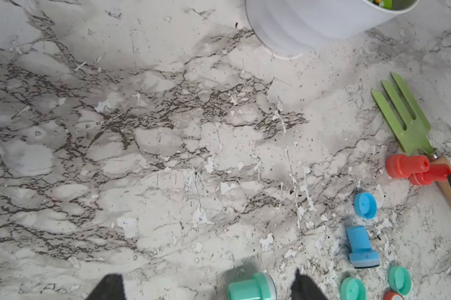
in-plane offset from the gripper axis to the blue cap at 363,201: right 17.4 cm; down 12.9 cm
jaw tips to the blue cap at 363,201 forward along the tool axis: 18.5 cm
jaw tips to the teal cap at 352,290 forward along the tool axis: 12.5 cm
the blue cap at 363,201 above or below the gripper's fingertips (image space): above
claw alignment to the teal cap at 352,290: right 14.7 cm; down 18.3 cm
